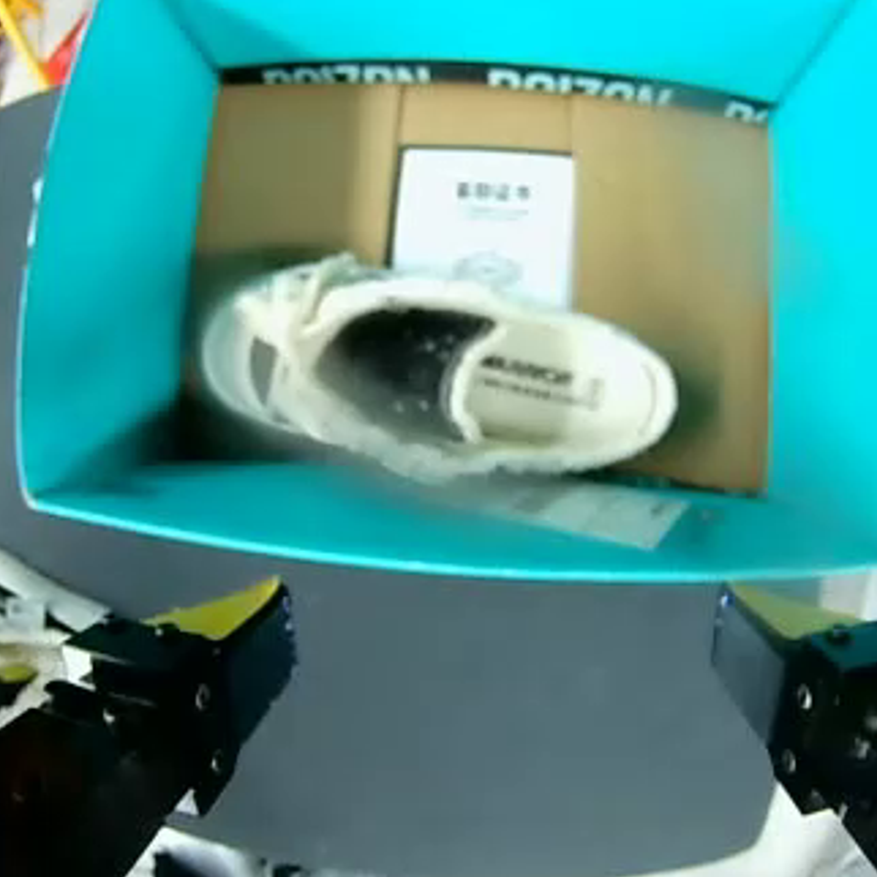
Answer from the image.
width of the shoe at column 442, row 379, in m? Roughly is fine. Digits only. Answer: 0.09
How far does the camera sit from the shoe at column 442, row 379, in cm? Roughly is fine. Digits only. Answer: 26
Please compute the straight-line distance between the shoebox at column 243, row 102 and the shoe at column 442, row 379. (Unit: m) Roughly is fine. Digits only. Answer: 0.26
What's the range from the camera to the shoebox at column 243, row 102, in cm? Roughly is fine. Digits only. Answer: 34
